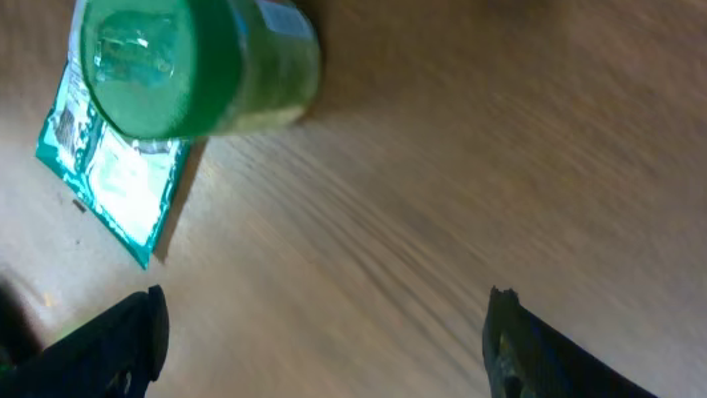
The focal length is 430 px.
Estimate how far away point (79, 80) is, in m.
0.29
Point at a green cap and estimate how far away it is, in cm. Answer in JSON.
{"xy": [162, 63], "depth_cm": 14.7}
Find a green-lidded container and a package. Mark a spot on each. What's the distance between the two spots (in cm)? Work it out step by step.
Green-lidded container: at (201, 51), depth ≈ 14.1 cm
Package: at (121, 173), depth ≈ 27.9 cm
Difference in the image plane ≈ 9.8 cm
Depth difference = 27.9 - 14.1 = 13.8 cm
Distance = √(difference in the image plane² + depth difference²) = √(9.8² + 13.8²) = 16.9 cm
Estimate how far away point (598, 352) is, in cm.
16.4
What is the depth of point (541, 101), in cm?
16.3
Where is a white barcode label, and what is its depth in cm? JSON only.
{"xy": [286, 21], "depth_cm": 18.2}
